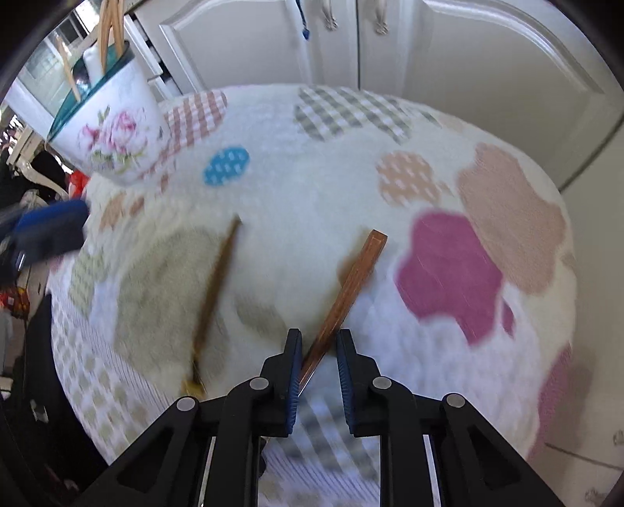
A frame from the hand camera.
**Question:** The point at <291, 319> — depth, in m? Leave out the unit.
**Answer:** 0.132

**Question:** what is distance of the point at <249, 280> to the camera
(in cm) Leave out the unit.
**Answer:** 14.1

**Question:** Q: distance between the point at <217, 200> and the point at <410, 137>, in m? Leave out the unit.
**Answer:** 0.157

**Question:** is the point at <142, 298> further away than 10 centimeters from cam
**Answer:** yes

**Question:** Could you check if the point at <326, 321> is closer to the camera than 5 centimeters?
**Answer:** no

